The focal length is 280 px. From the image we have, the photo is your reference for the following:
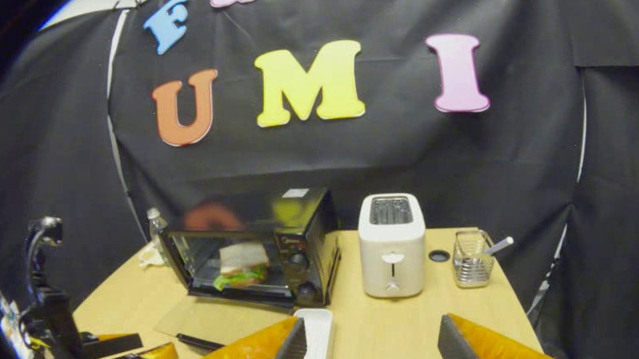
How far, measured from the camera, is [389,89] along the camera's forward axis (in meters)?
0.76

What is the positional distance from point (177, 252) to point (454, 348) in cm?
58.6

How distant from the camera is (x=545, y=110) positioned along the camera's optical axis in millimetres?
595

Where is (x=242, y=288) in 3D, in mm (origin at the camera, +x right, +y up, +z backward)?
(-180, -266, -534)

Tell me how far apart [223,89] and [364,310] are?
2.981ft

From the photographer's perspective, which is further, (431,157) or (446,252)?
(431,157)

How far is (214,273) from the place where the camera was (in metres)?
0.56

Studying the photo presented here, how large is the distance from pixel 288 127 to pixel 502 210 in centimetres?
77.6

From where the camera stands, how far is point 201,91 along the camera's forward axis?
91.3 cm

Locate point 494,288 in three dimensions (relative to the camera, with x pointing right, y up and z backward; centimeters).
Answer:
(36.4, -25.0, -43.0)

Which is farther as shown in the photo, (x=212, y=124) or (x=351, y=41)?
(x=212, y=124)

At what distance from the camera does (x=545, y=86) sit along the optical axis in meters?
0.57

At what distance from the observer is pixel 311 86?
2.730 ft

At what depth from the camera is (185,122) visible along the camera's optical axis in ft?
3.18

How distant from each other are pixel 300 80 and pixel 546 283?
1.30m

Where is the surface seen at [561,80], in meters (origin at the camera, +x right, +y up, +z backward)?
(0.737, 0.417, -0.540)

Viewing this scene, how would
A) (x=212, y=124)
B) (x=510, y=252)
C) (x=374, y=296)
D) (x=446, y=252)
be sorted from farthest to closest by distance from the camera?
(x=212, y=124), (x=510, y=252), (x=446, y=252), (x=374, y=296)

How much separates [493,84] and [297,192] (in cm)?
67.1

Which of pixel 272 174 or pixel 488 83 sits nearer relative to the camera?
pixel 488 83

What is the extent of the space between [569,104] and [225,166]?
1.23m

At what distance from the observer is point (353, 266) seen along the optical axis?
0.62 metres

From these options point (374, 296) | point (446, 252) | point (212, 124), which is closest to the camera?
point (374, 296)

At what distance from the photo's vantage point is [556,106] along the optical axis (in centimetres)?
57.4
